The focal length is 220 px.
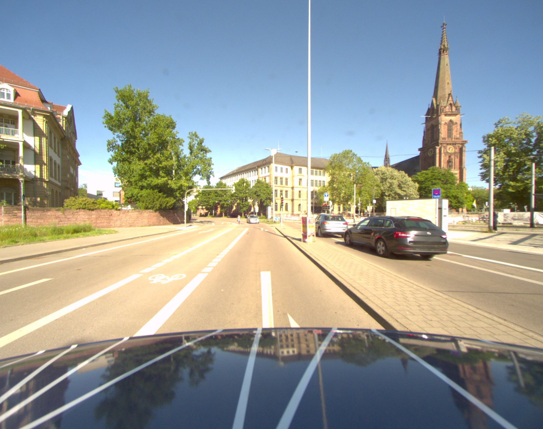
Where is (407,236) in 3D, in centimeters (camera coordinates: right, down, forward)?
(419, 69, 710)

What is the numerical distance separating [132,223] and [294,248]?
81.5 ft

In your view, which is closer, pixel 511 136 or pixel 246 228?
pixel 246 228

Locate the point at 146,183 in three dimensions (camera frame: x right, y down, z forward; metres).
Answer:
(-17.94, -4.41, 30.81)

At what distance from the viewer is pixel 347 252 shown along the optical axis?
961 cm

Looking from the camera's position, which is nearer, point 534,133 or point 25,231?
point 25,231

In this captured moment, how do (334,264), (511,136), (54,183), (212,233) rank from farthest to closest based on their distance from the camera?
(511,136)
(54,183)
(212,233)
(334,264)

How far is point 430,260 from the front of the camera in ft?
25.2

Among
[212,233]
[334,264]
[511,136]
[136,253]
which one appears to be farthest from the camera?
[511,136]

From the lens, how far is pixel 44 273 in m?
6.59

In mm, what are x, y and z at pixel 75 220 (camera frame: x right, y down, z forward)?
(-20286, 681, 21896)

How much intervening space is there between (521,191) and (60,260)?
2614 inches

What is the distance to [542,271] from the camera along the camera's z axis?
23.4 ft

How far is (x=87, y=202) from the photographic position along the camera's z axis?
22749mm

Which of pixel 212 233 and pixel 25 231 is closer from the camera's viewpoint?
pixel 25 231

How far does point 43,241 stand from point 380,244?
57.5 feet

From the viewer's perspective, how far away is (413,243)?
7.13 m

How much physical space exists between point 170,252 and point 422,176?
95007 mm

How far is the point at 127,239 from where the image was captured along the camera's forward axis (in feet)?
49.1

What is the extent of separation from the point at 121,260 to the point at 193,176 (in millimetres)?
28877

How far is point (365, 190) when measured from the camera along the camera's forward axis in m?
63.7

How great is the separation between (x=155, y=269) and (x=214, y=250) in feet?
12.3

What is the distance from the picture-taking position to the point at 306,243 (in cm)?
1085
